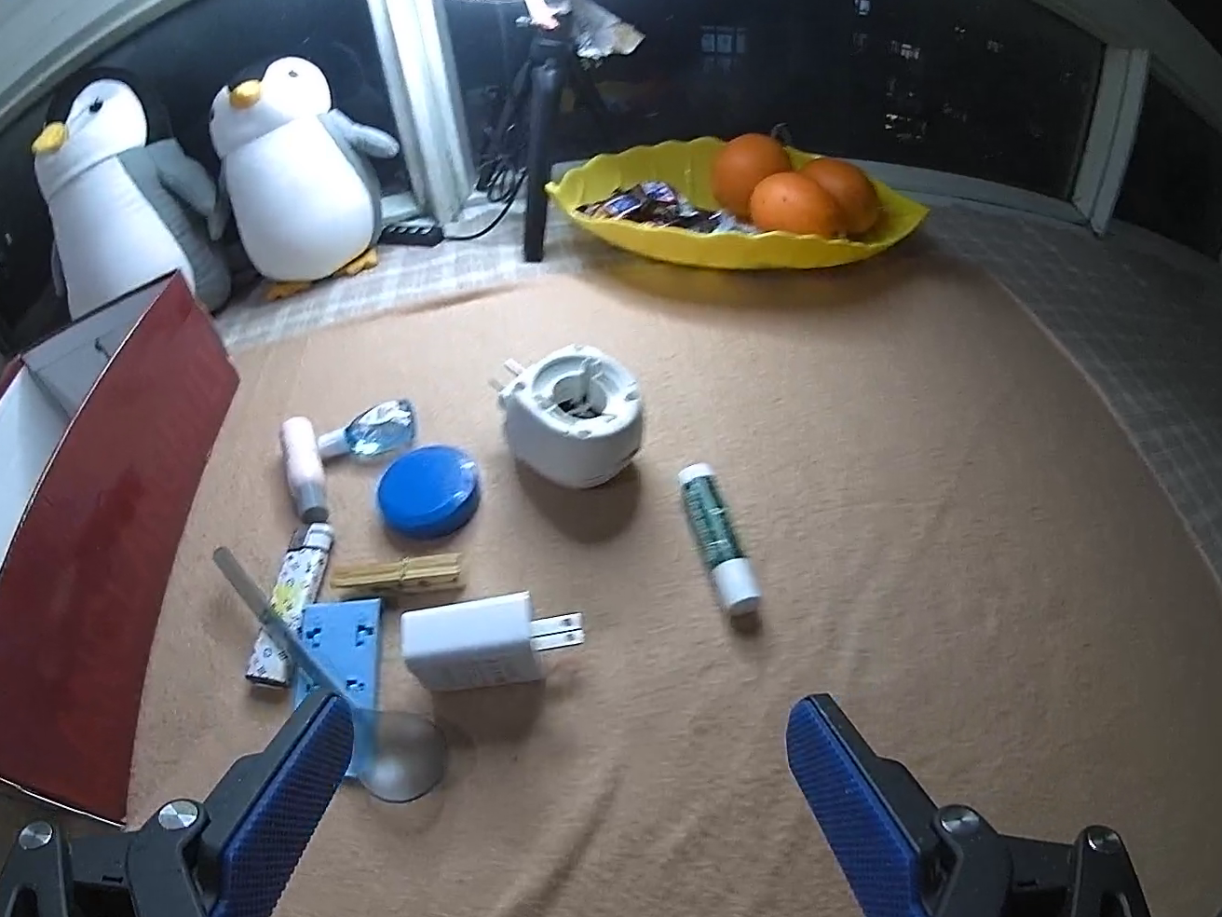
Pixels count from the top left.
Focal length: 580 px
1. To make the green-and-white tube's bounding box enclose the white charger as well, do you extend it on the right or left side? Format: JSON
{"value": "left"}
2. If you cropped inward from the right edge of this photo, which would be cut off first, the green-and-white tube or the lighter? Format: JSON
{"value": "the green-and-white tube"}
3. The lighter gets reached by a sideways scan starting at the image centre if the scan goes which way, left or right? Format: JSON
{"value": "left"}
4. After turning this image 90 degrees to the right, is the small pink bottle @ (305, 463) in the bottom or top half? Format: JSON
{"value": "top"}
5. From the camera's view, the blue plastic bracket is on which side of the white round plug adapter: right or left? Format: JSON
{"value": "left"}
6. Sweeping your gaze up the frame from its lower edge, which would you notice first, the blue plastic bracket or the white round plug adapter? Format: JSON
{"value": "the blue plastic bracket"}
